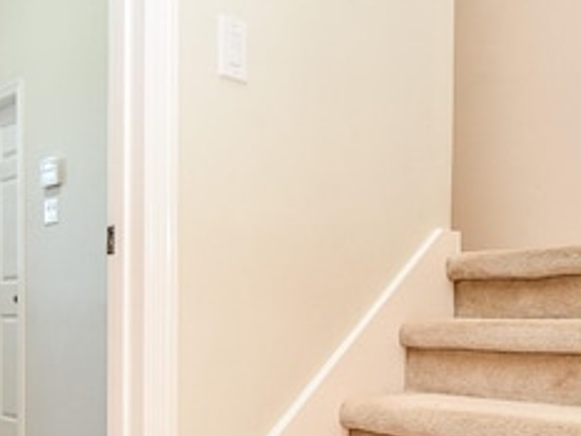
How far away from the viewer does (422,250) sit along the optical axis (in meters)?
1.99

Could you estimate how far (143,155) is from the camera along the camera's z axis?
4.18 feet

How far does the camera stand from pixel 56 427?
3.24 meters

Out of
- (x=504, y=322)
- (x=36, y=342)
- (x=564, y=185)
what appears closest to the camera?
(x=504, y=322)

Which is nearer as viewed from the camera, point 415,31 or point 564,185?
point 415,31

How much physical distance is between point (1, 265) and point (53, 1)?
146 centimetres

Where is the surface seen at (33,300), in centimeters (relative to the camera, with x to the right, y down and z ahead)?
(-139, 45, 352)

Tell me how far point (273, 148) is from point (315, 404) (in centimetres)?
59

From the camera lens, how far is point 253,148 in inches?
58.7

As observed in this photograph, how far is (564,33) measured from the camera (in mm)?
2898

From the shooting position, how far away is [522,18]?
119 inches

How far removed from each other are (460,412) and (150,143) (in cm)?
85

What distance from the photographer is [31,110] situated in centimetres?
365

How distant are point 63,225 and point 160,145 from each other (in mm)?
2302

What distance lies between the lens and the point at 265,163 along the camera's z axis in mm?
1518

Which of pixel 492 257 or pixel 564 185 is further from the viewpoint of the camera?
pixel 564 185

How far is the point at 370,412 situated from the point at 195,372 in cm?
49

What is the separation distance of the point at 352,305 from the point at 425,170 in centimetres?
52

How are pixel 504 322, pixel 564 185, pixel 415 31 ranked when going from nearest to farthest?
pixel 504 322 → pixel 415 31 → pixel 564 185

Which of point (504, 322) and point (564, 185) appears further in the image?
point (564, 185)

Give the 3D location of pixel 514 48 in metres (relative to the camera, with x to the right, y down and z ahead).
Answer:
(0.88, -0.65, 3.02)

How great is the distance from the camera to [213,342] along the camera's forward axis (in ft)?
4.41

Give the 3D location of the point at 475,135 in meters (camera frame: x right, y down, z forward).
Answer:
(0.75, -0.32, 3.08)
